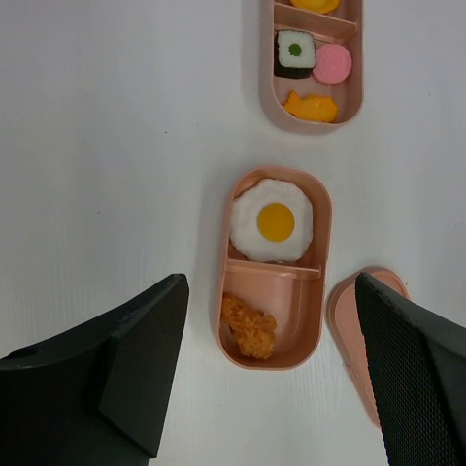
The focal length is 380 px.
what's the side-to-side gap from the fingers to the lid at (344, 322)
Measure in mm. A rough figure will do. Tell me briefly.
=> Probably 83 mm to the right.
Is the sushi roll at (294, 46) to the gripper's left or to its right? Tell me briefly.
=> Looks like right.
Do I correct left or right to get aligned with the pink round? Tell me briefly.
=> Looks like right.
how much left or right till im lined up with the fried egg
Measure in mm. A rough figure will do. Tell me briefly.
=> 5 mm to the right, roughly.
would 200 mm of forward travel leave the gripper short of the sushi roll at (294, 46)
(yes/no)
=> yes
